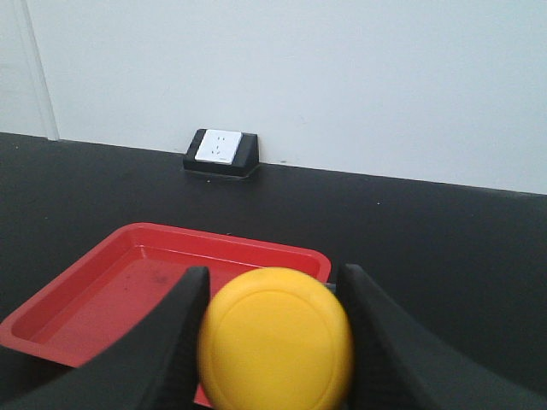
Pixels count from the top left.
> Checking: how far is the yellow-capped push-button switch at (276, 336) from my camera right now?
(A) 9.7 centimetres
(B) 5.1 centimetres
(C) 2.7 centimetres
(A) 9.7 centimetres
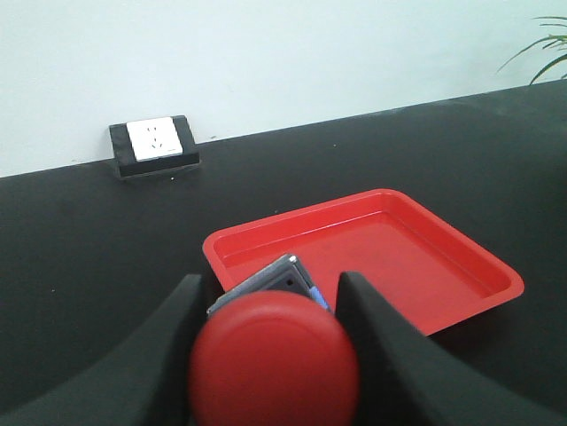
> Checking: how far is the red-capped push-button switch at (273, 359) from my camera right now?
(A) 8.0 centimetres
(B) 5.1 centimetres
(A) 8.0 centimetres
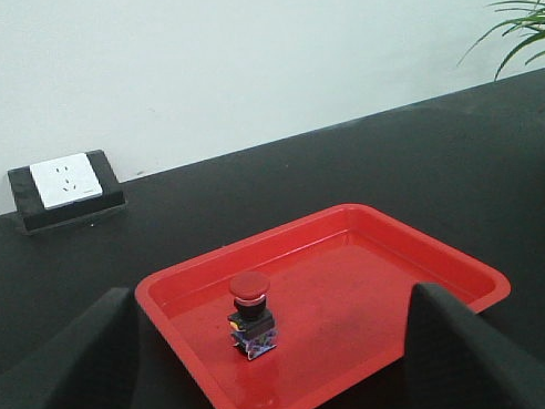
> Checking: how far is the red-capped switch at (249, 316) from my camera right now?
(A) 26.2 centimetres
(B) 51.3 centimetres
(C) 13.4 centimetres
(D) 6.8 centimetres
(B) 51.3 centimetres
